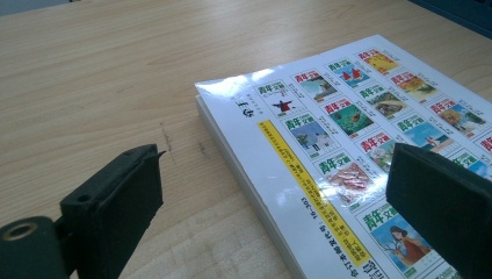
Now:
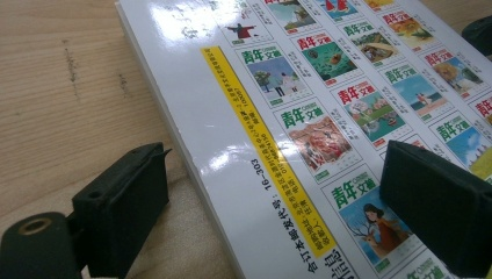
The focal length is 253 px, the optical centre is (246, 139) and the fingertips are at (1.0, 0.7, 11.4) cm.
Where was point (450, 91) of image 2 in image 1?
[456, 132]
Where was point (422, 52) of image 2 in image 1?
[428, 103]
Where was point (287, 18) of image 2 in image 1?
[315, 90]
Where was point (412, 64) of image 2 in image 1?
[420, 114]
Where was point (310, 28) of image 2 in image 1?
[333, 96]
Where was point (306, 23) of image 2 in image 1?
[330, 93]
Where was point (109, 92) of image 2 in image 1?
[194, 156]
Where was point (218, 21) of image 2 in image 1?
[266, 101]
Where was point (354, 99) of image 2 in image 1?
[373, 147]
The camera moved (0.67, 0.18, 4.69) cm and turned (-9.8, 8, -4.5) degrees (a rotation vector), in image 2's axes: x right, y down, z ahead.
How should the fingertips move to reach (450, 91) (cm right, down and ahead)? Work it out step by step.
Same point in image 1: (456, 132)
Lens distortion: small
With the camera's turn undone = (456, 132) rotated by (9.8, -8, 4.5) degrees = (406, 105)
Parallax in x = 406 - 450 = -44 px
Pixels from centre = 406 - 246 = 160 px
Depth = (focal length * move right - pixels from centre * move ahead) / parallax = (253 * 0.67 - 160 * 4.69) / (-44) = (169.51 - 750.4) / (-44) = -580.89 / (-44) = 13.2 cm
Right of the camera: about 10.8 cm
Down from the camera: about -2.6 cm
From the fingertips = (right, down, depth) - fingertips = (10.8, -2.6, 13.2) - (1.0, 0.7, 11.4) = (9.8, -3.3, 1.8) cm
Between the fingers? no
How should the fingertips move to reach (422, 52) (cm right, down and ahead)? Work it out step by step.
Same point in image 1: (428, 103)
Lens distortion: small
With the camera's turn undone = (428, 103) rotated by (9.8, -8, 4.5) degrees = (388, 75)
Parallax in x = 388 - 422 = -34 px
Pixels from centre = 388 - 246 = 142 px
Depth = (focal length * move right - pixels from centre * move ahead) / parallax = (253 * 0.67 - 142 * 4.69) / (-34) = (169.51 - 665.98) / (-34) = -496.47 / (-34) = 14.6 cm
Right of the camera: about 10.3 cm
Down from the camera: about -5.1 cm
From the fingertips = (right, down, depth) - fingertips = (10.3, -5.1, 14.6) - (1.0, 0.7, 11.4) = (9.3, -5.8, 3.2) cm
Between the fingers? no
